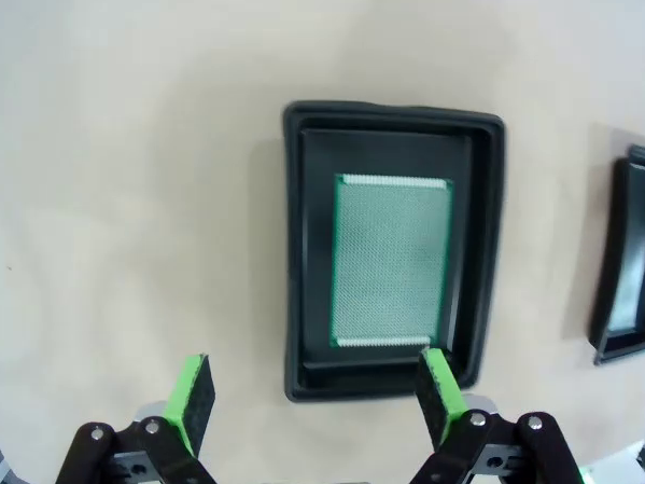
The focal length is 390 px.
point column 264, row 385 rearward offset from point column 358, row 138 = 4 cm.
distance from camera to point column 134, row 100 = 22 cm.
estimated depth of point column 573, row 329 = 29 cm.
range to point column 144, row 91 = 22 cm.
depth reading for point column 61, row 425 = 28 cm.
